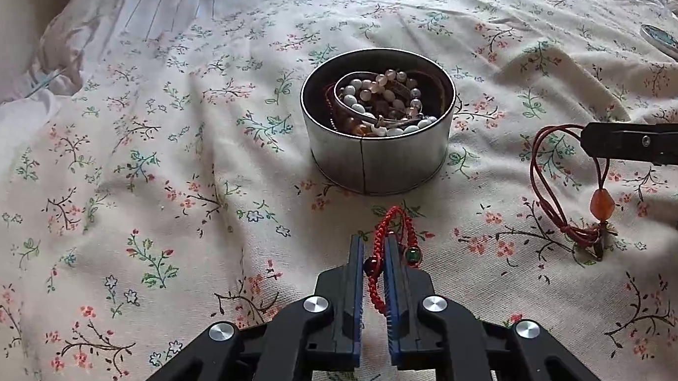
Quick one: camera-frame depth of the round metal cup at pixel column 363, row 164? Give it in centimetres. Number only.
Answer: 17.2
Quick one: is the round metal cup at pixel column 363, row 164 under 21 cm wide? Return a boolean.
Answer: True
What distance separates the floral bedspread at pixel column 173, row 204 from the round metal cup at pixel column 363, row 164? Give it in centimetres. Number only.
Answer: 14.2
